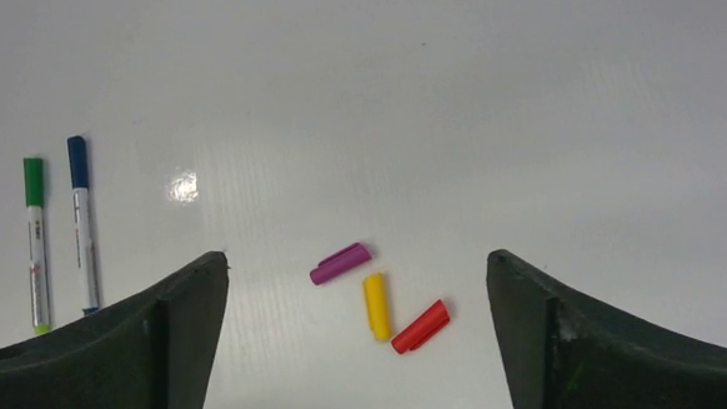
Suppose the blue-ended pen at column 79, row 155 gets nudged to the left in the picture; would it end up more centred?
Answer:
no
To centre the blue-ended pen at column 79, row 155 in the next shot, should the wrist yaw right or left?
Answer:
left
